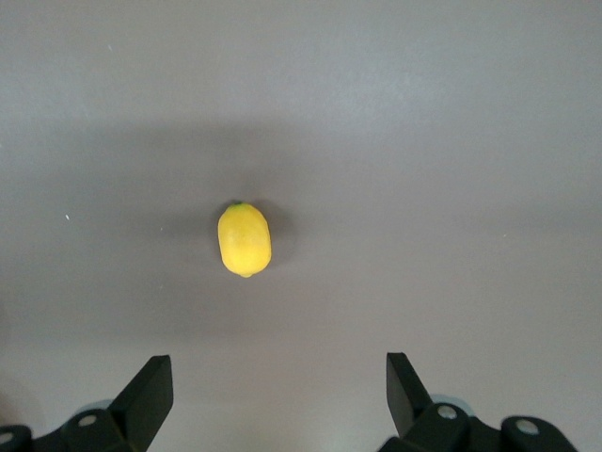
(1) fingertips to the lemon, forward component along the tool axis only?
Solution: approximately 245 mm
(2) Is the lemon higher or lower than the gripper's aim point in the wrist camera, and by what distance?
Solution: up: 26 mm
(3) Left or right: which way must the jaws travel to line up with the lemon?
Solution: left
